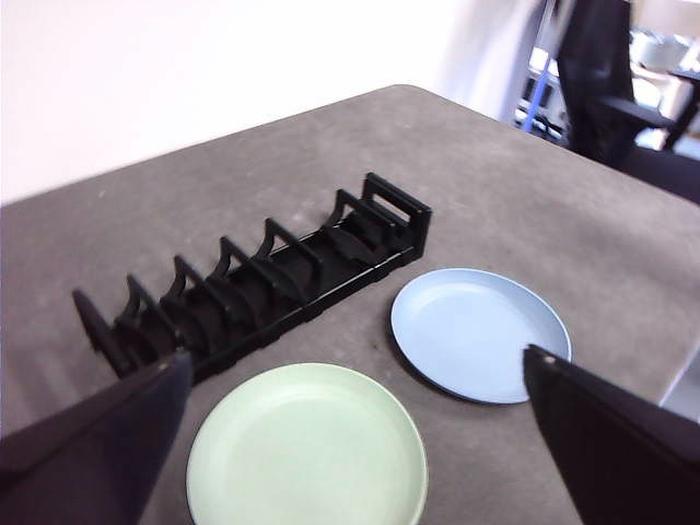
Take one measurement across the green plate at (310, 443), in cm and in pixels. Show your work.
Real size ≈ 19.9 cm
Opposite edges: (194, 444), (421, 444)
Size in the image = 421 - 194 = 227 px
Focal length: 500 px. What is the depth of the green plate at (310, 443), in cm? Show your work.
Distance = focal length · real size / size in the image = 500 · 19.9 / 227 = 43.8 cm
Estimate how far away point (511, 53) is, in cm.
151.6
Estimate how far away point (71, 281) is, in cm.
59.8
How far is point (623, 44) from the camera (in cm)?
161.2
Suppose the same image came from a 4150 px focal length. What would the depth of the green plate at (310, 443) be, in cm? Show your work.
Distance = focal length · real size / size in the image = 4150 · 19.9 / 227 = 363.8 cm
